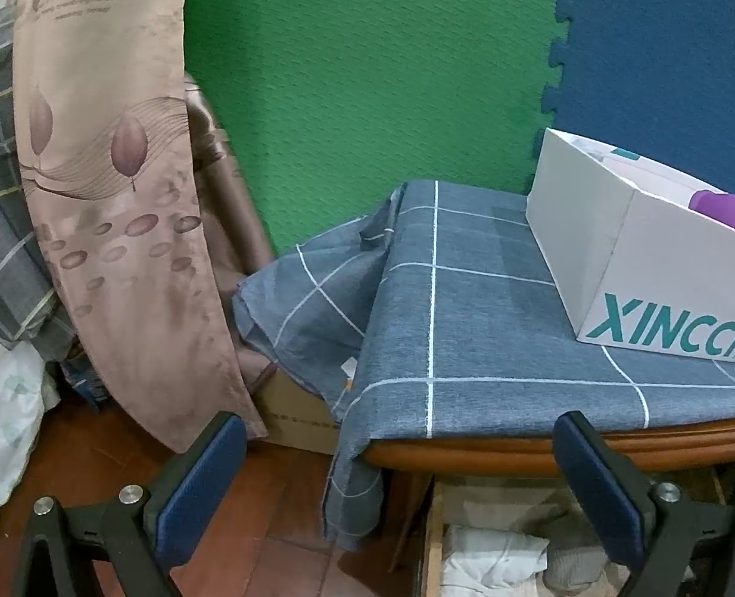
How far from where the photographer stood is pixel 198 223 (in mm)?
477

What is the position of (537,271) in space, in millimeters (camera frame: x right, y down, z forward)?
(146, -24, 293)

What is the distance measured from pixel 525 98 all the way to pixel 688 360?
0.410m

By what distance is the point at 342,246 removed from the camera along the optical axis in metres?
0.529

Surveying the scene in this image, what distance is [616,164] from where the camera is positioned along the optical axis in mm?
328

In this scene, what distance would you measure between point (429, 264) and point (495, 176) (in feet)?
0.976

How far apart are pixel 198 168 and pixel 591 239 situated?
23.54 inches

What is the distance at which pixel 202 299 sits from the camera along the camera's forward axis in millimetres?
504

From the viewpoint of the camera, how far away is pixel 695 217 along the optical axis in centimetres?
14.9

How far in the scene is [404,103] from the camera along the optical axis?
18.96 inches

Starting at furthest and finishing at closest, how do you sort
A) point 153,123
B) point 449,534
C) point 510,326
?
point 153,123, point 449,534, point 510,326

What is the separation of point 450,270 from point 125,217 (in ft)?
1.446

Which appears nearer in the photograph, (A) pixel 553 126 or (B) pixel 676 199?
(B) pixel 676 199

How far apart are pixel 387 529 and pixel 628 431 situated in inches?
11.09

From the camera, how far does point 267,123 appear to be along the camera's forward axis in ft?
1.774

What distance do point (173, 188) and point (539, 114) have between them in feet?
1.735

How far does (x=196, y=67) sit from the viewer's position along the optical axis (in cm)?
50.8

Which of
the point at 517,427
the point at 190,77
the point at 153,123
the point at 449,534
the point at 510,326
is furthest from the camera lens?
the point at 190,77

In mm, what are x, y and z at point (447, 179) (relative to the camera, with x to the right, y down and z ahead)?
(119, -181, 525)

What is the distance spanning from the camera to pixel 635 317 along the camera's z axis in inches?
7.87

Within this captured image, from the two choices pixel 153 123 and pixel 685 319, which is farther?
pixel 153 123

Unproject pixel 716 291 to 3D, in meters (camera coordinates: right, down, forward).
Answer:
(0.241, -0.007, 0.169)

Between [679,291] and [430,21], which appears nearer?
[679,291]
